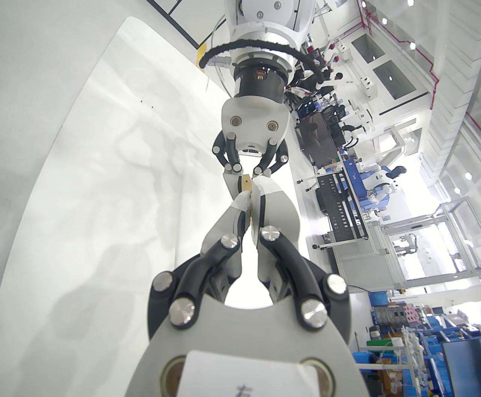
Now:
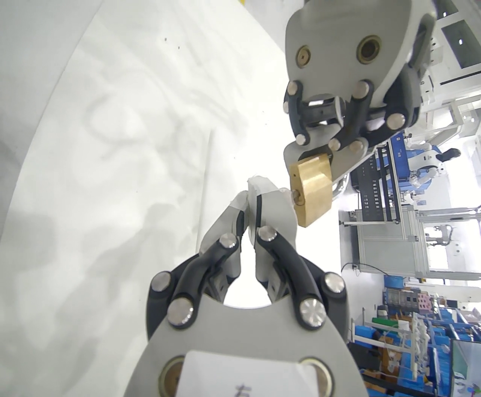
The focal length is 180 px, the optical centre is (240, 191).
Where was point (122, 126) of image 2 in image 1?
[110, 166]
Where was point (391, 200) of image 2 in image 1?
[357, 219]
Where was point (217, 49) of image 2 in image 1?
[184, 105]
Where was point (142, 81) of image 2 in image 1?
[126, 132]
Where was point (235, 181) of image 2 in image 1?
[206, 206]
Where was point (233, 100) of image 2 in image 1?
[199, 142]
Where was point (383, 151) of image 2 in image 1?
[340, 176]
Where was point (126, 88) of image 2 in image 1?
[113, 138]
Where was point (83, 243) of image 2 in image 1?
[77, 262]
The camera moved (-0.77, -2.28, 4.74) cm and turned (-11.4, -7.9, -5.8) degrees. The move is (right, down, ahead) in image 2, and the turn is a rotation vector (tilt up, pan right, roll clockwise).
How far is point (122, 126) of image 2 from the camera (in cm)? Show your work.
Match in image 1: (110, 166)
Lens distortion: too large to triangulate
Estimated depth ≈ 15.6 cm
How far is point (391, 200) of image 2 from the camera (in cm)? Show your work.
Match in image 1: (357, 219)
Lens distortion: too large to triangulate
Estimated depth ≈ 242.2 cm
